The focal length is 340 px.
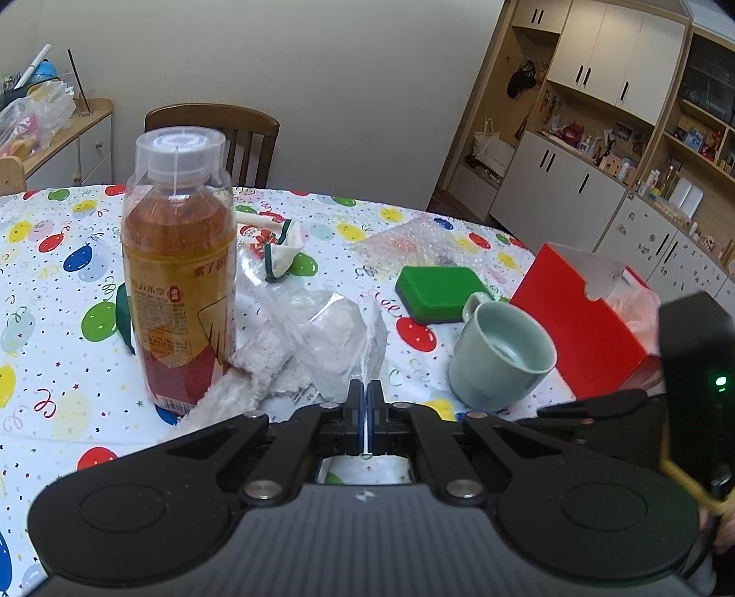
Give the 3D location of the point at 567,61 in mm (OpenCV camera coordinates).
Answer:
(1442, -1742, 1655)

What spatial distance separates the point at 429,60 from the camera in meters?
0.99

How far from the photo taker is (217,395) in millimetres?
189

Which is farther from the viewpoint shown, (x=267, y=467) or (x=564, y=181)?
(x=564, y=181)

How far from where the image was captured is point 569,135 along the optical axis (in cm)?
204.8

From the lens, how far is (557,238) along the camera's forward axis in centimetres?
202.2

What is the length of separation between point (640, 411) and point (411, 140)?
4.164ft

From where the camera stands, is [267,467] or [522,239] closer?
[267,467]

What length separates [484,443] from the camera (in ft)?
0.26

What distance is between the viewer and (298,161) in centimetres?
112.5

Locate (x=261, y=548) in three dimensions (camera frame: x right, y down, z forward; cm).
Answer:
(-1.6, 3.8, 4.2)

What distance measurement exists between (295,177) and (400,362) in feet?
3.37

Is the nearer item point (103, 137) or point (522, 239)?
point (103, 137)

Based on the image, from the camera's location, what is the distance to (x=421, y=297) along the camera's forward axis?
358 mm

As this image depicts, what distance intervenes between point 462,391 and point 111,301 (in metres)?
0.34

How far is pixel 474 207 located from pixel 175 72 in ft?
8.40

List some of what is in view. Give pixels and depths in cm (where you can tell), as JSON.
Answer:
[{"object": "green sponge", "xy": [439, 292], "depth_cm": 37.1}, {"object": "fluffy cloth", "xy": [239, 386]}, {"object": "clear plastic bag", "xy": [331, 335]}, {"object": "tea bottle", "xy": [179, 276], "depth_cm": 14.2}, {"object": "red box", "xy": [588, 322], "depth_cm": 33.6}]

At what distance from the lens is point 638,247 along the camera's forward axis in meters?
1.48
